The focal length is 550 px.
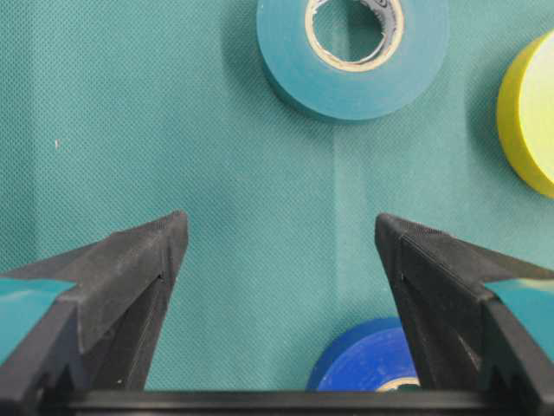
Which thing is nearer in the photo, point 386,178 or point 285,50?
point 285,50

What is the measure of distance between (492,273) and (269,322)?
12.9 cm

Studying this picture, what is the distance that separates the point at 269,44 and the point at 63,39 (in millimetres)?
81

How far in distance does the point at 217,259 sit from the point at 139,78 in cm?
7.8

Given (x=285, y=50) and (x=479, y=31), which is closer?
(x=285, y=50)

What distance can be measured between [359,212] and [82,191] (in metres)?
0.110

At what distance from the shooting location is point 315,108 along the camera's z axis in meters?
0.205

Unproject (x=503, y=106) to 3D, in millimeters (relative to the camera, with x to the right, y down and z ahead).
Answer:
(94, -39, 221)

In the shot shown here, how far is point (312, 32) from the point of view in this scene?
20.5 centimetres

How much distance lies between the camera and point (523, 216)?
0.229 meters

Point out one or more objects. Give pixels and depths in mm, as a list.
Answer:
- blue roll (364, 365): 207 mm

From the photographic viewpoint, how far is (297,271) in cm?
22.1

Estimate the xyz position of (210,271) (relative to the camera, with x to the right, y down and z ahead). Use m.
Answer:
(-0.023, 0.027, 0.219)

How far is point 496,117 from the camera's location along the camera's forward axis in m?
0.227

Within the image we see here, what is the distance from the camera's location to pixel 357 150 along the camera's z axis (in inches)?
8.78

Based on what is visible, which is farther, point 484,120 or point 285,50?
point 484,120

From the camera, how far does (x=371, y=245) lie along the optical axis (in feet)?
0.734

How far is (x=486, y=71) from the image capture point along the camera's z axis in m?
0.227
